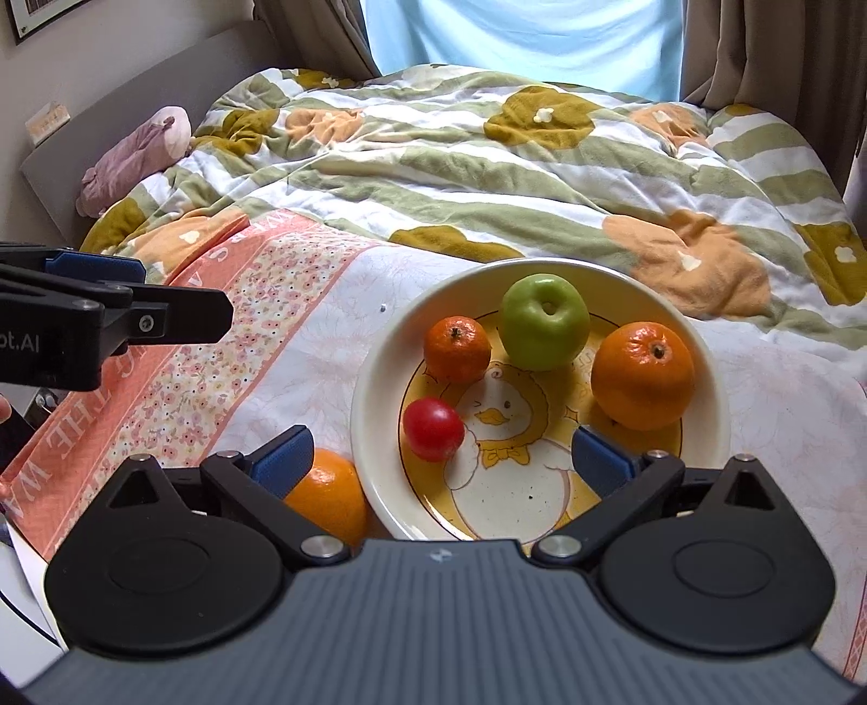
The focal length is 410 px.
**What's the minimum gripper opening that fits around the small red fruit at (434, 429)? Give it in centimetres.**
I'd estimate 3.4 cm.

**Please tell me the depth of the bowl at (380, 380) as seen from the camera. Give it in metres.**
About 0.221 m.

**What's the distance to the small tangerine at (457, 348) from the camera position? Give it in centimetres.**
Approximately 21.7 cm.

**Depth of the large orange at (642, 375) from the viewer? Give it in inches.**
6.9 in.

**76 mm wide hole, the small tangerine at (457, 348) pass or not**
yep

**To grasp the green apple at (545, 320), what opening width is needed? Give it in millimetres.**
Best guess: 49 mm.

